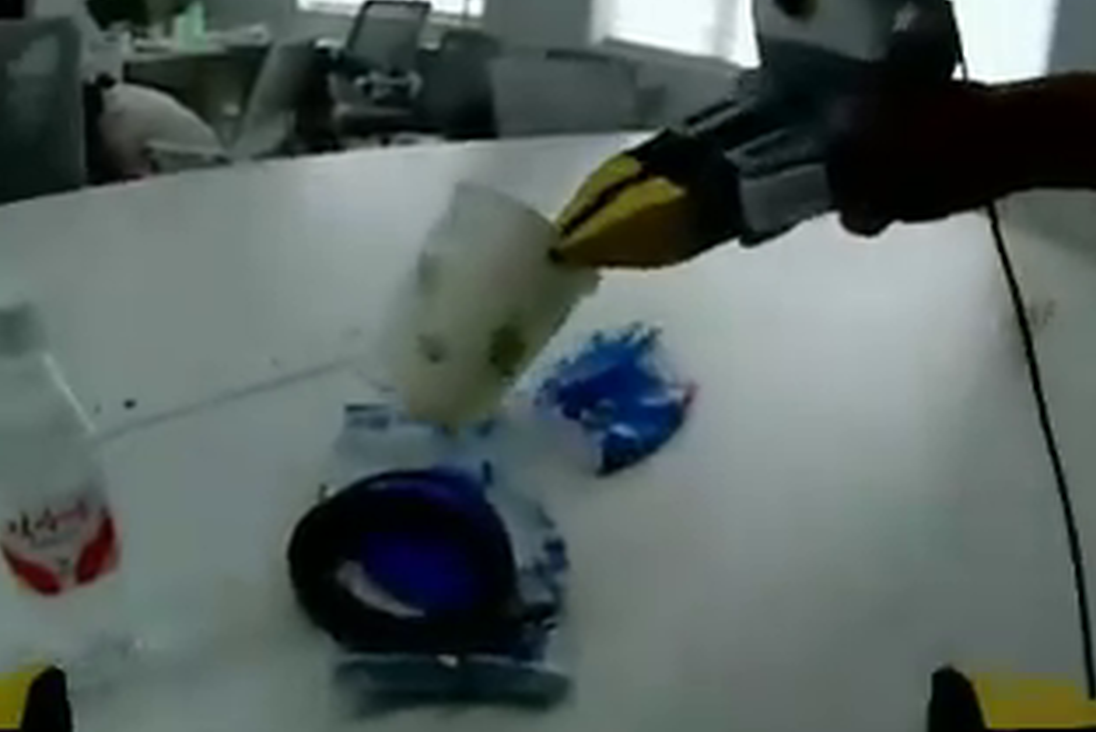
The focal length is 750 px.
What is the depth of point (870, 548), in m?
0.41
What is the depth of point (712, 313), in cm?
69.3
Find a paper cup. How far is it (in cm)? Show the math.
Pixel: (481, 306)
Edges: (397, 394), (542, 218)
Size in the image = √((542 − 397)² + (394 − 218)²) = 228 px
Actual size ≈ 8.4 cm
Distance from the camera = focal length × actual size ÷ size in the image = 750 × 8.4 ÷ 228 = 27.6 cm
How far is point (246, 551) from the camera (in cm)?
36.2
